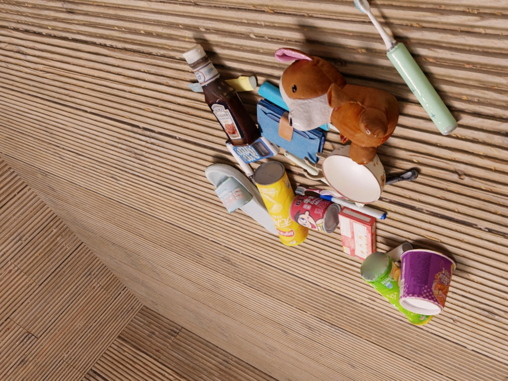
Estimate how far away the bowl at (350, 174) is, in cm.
83.4
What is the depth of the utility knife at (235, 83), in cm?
90.7
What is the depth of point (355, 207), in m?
0.97
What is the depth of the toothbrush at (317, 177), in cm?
95.3
